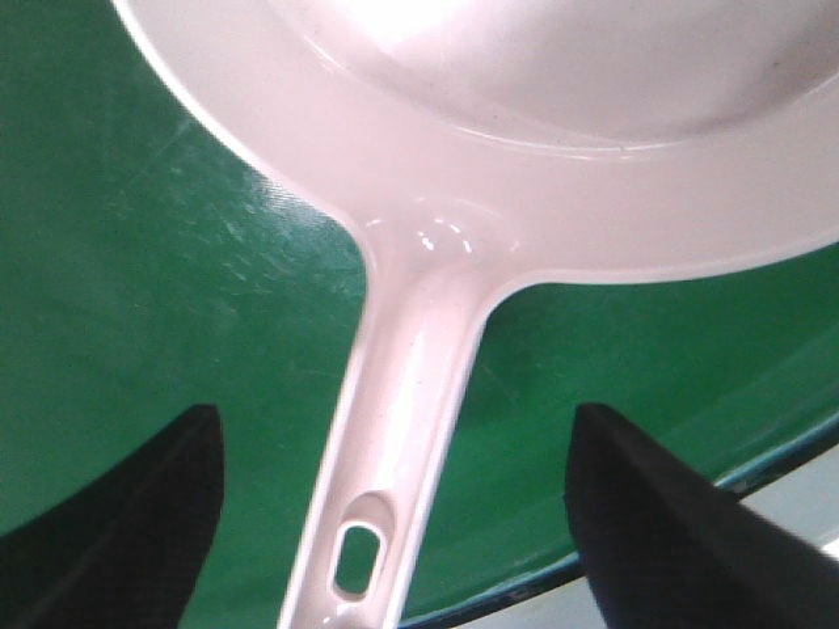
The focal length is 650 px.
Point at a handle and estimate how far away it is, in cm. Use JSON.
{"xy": [426, 308], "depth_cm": 14.7}
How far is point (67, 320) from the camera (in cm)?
27.4
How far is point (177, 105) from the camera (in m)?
0.22
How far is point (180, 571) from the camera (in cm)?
10.2
